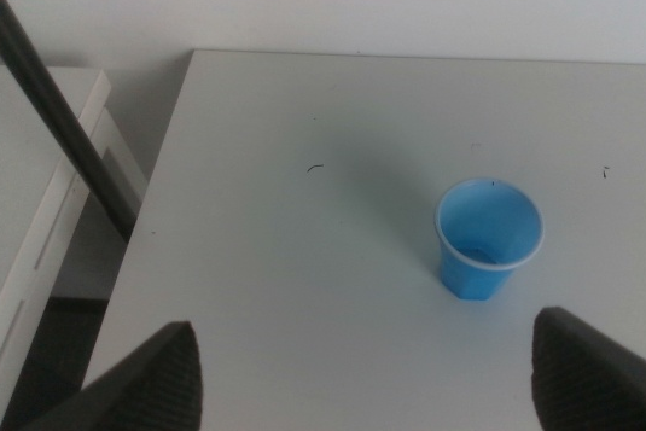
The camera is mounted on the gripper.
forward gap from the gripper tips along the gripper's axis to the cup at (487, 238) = 28.6 cm
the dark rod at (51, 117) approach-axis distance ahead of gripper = 25.8 cm
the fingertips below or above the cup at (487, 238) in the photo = Below
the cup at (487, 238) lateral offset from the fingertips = Right by 10.0 cm
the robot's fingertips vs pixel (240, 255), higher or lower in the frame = Lower
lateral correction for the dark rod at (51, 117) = Left by 19.9 cm
